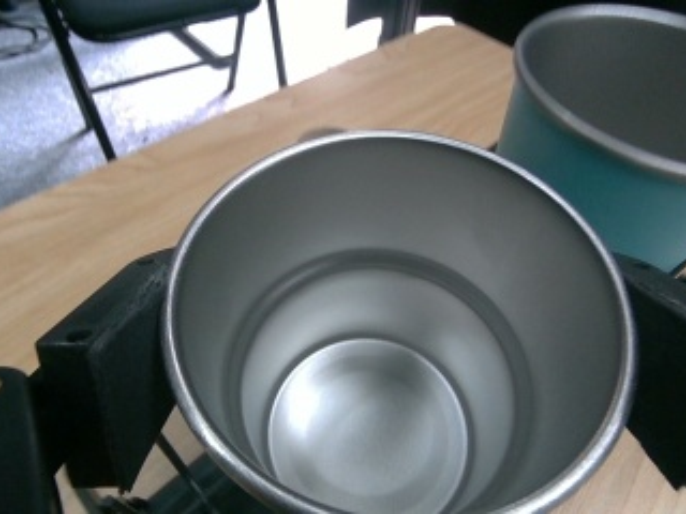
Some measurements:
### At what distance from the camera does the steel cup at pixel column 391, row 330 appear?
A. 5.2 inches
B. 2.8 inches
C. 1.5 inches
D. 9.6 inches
A

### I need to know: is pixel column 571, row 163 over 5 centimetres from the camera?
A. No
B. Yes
B

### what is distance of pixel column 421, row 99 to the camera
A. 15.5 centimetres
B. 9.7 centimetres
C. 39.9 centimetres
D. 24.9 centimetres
C

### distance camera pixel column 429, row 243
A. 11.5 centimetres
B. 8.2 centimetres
A

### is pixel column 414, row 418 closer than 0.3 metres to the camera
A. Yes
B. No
A

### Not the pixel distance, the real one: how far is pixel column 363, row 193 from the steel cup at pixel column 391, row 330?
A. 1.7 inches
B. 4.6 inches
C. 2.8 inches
A

